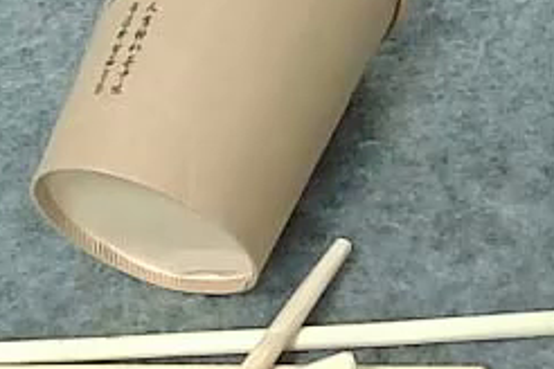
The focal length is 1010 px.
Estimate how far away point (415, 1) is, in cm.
28.1
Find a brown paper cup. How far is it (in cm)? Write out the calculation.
Position in the image: (248, 12)
Edges: (97, 18), (343, 107)
Span in pixels = sqrt((343 - 97)^2 + (107 - 18)^2) = 262 px
True span: about 5.5 cm
Depth = focal length * true span / span in pixels = 1010 * 5.5 / 262 = 21.2 cm
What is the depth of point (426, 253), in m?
0.235
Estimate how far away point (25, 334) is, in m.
0.235
